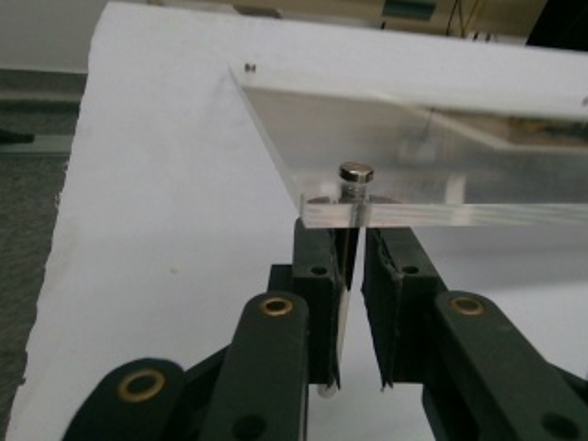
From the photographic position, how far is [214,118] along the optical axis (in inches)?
9.79

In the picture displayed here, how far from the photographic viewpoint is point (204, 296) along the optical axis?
155mm

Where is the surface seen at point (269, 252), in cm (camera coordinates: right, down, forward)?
(-1.1, 1.4, 17.7)

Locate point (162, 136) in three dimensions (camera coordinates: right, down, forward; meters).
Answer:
(-0.074, -0.047, 0.226)

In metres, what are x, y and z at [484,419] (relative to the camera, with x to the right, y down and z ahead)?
(0.024, 0.025, 0.049)

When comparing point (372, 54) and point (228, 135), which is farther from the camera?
point (372, 54)

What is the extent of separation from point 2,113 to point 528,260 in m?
1.441

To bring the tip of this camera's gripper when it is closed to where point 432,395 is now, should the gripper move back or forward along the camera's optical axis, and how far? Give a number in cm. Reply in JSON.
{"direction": "back", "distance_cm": 4.4}

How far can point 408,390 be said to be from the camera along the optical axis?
140mm

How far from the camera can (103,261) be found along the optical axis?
0.524ft

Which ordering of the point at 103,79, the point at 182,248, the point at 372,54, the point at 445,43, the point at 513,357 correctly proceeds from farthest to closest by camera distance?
the point at 445,43
the point at 372,54
the point at 103,79
the point at 182,248
the point at 513,357

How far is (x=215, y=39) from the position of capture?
337mm

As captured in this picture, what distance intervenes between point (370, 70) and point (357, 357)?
0.272m

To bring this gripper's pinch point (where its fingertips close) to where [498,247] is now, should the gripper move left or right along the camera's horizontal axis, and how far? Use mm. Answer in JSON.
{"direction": "right", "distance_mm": 94}

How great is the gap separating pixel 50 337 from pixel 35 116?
1332 mm

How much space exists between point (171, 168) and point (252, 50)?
0.173 meters

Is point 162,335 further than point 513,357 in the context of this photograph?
Yes

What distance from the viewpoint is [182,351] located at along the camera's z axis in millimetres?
138

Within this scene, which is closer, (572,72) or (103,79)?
(103,79)

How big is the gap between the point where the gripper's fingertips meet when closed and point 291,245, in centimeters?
7.1

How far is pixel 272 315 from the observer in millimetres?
66

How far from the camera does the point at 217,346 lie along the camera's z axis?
142mm

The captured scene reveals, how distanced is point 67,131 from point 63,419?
1.270 m

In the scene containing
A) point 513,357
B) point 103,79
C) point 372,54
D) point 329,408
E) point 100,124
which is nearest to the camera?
point 513,357

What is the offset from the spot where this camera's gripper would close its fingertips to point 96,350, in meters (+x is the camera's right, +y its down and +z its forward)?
(-0.079, 0.036, 0.021)

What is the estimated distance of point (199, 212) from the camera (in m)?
0.188

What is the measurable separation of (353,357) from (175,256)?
0.270ft
